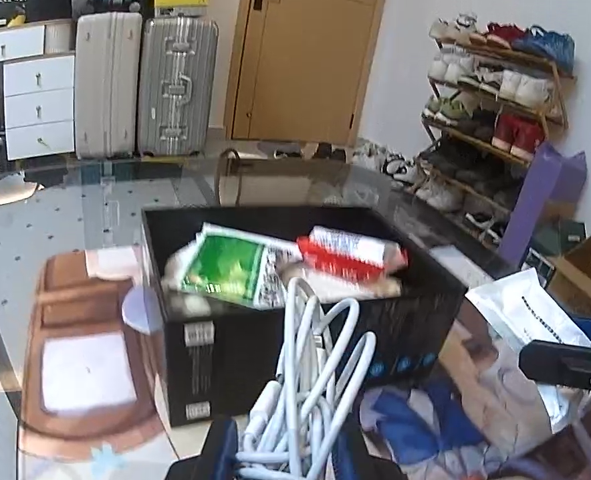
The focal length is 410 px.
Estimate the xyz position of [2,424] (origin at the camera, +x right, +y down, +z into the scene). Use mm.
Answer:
(-165, 94, 169)

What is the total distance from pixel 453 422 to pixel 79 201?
0.458 m

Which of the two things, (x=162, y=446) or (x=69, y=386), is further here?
(x=69, y=386)

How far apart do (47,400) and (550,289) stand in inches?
59.65

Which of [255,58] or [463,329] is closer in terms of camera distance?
[463,329]

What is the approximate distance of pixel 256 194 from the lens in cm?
54.7

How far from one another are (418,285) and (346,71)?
8.616ft

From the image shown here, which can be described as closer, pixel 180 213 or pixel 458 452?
pixel 458 452

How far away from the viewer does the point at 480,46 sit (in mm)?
1524

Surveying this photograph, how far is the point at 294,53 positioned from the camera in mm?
2415

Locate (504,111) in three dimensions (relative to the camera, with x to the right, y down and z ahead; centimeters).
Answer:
(87.2, -58.0, 153.4)

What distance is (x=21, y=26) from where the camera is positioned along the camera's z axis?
4.426 ft

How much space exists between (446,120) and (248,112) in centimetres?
124.1

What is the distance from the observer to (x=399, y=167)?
86.84 inches

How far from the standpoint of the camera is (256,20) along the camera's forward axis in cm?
221.9

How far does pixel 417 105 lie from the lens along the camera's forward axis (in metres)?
2.313

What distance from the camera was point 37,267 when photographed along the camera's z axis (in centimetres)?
31.6

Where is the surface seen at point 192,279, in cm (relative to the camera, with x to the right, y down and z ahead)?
(-5.5, 2.1, 21.7)

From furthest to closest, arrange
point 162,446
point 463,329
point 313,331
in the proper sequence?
point 463,329
point 162,446
point 313,331

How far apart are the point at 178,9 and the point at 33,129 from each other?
87.3 centimetres

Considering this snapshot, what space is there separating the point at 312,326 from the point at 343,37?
2.740m

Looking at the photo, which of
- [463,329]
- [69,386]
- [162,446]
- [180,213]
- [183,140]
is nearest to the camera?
[162,446]

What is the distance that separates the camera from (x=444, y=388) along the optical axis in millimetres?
259
